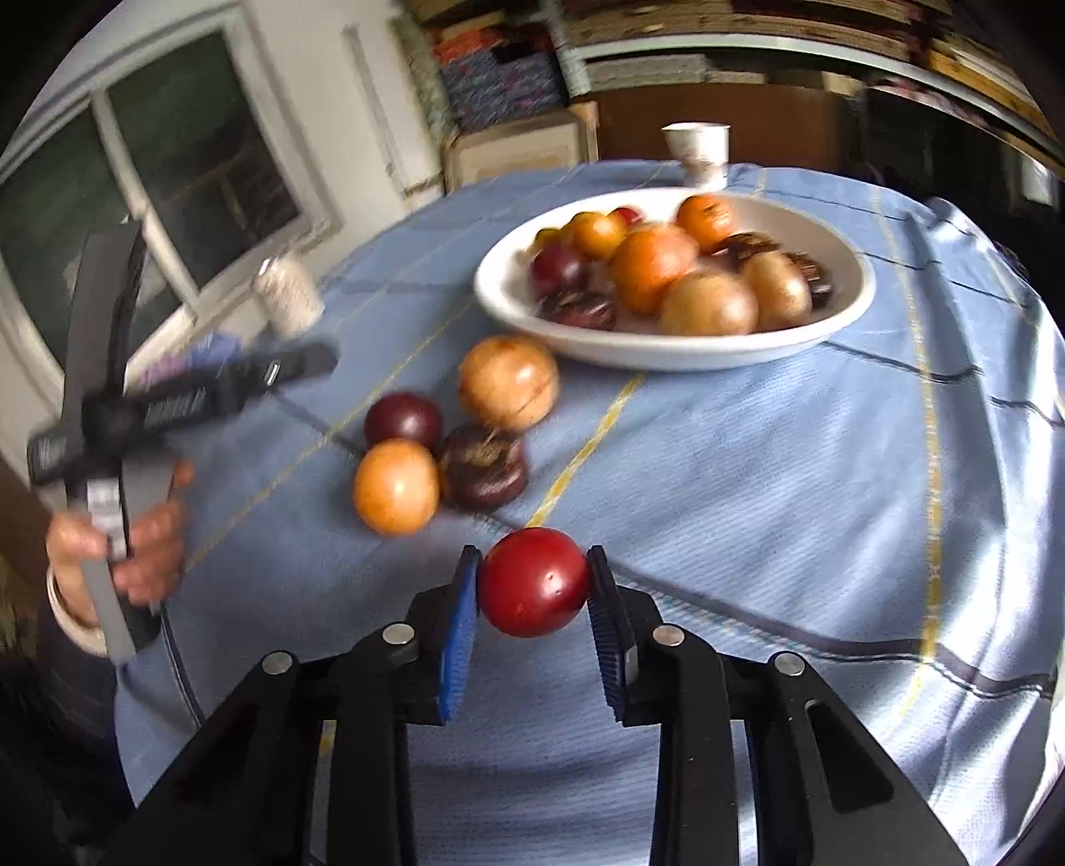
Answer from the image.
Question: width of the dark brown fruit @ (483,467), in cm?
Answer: around 3.6 centimeters

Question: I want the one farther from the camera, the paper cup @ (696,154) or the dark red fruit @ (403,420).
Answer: the paper cup

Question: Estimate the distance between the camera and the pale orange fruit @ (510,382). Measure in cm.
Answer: around 16.9 centimeters

